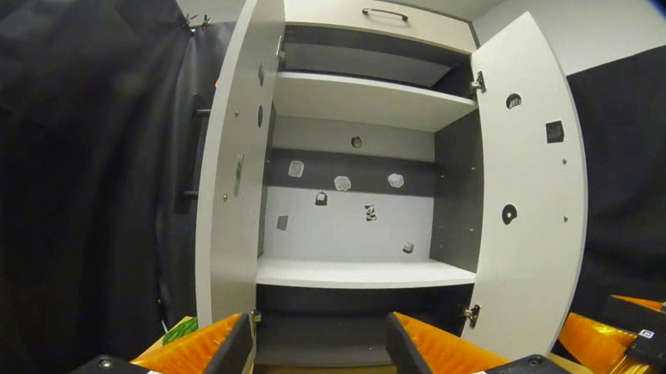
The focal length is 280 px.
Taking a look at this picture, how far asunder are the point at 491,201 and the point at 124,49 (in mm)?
1202

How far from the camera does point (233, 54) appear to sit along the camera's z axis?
0.786 ft

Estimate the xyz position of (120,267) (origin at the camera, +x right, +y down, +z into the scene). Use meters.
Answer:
(-0.662, 0.283, 0.639)

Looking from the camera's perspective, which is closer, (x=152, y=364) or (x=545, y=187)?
(x=152, y=364)

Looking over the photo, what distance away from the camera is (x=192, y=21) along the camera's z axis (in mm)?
908

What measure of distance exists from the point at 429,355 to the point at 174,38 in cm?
128.5

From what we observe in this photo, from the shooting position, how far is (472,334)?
0.463m

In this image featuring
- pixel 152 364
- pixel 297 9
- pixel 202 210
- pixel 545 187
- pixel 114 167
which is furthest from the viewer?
pixel 114 167

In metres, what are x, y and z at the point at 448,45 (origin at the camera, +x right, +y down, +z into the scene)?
(0.270, -0.370, 0.518)

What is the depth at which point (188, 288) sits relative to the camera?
2.848 ft

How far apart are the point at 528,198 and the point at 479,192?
153mm

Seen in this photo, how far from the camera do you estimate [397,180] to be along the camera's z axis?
75.7 centimetres

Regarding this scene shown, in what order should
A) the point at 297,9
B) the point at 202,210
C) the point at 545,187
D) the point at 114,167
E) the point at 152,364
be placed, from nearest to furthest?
1. the point at 152,364
2. the point at 202,210
3. the point at 545,187
4. the point at 297,9
5. the point at 114,167

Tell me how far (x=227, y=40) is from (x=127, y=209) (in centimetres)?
83.4

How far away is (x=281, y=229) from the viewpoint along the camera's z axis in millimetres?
716

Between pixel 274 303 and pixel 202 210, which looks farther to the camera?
pixel 274 303

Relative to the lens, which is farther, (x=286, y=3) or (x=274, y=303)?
(x=274, y=303)

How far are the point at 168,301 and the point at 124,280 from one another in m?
0.276

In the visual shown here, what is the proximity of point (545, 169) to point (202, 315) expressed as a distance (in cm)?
52.1

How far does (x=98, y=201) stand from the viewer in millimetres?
612

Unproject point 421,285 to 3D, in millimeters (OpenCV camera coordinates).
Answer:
(174, 214, 486)

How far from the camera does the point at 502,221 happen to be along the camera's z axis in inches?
17.72

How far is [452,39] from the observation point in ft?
1.712
